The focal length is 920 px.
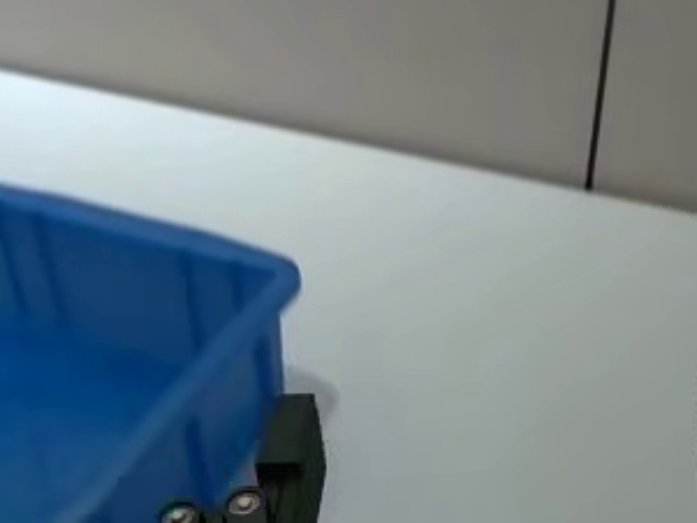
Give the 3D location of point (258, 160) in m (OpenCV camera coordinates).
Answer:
(-0.055, -0.064, 0.580)

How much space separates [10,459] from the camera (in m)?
0.392

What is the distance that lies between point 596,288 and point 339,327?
0.135 metres

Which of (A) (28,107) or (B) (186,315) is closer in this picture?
(B) (186,315)

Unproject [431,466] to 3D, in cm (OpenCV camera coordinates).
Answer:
(3.5, 8.4, 38.1)

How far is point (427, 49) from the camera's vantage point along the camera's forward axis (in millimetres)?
548

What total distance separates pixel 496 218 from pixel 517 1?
0.126 meters

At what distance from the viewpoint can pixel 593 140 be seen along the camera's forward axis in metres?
0.535

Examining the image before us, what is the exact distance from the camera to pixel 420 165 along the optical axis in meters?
0.572

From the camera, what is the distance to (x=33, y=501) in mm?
375

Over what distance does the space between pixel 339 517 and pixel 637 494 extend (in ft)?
0.390

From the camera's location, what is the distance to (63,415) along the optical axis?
41.0cm

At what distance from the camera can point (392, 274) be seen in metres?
0.486

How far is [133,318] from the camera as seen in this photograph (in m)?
0.424

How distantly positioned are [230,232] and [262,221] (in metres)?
0.020

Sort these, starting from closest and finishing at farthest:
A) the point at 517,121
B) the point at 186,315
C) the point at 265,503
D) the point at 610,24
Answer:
1. the point at 265,503
2. the point at 186,315
3. the point at 610,24
4. the point at 517,121

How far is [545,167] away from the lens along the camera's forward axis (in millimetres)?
557

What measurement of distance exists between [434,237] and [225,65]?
20.3cm

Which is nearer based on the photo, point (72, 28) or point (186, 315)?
point (186, 315)

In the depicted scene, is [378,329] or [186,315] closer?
[186,315]

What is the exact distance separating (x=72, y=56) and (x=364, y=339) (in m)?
0.348

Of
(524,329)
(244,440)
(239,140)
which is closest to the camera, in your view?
(244,440)

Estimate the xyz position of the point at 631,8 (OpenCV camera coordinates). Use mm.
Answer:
(155, -140, 478)
